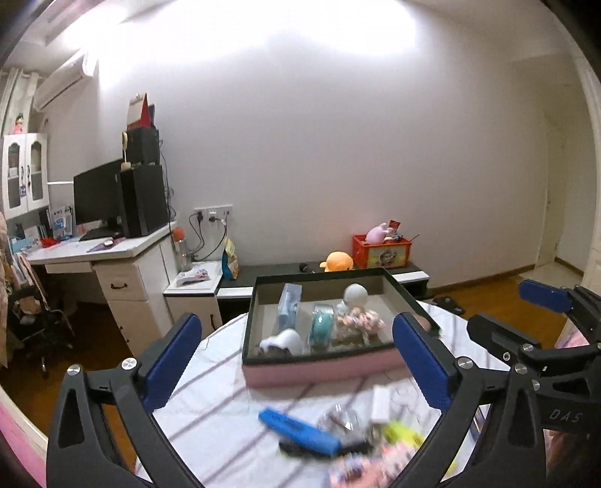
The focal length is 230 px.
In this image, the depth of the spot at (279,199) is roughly 133.6 centimetres.
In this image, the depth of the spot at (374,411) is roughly 18.8 centimetres.
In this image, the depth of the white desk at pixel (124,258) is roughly 82.1 centimetres.
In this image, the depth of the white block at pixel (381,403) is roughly 19.8 centimetres.
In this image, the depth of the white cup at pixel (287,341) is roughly 28.9 centimetres.
